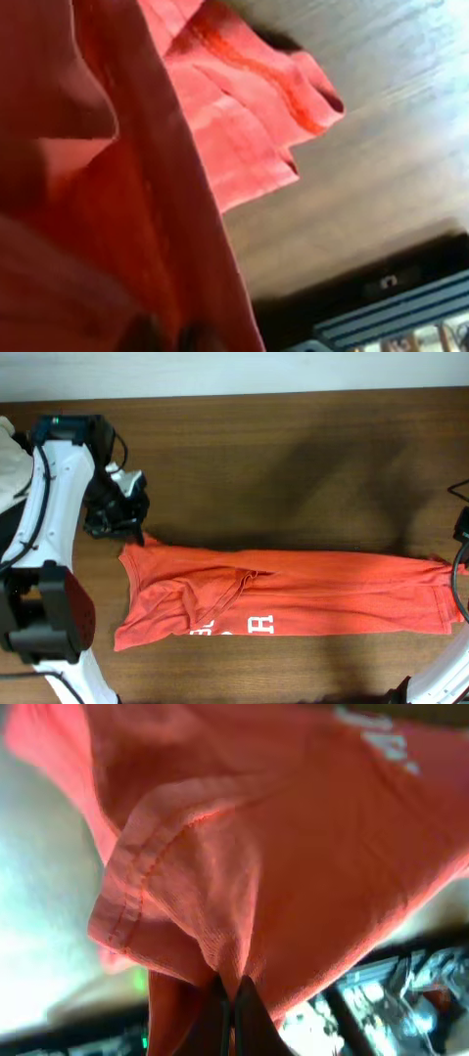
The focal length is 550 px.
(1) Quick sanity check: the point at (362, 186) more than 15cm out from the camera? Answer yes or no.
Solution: Yes
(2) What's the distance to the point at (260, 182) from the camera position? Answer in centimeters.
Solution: 23.0cm
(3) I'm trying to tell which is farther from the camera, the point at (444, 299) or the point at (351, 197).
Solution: The point at (444, 299)
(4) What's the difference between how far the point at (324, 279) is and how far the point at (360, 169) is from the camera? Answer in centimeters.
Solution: 7.9cm
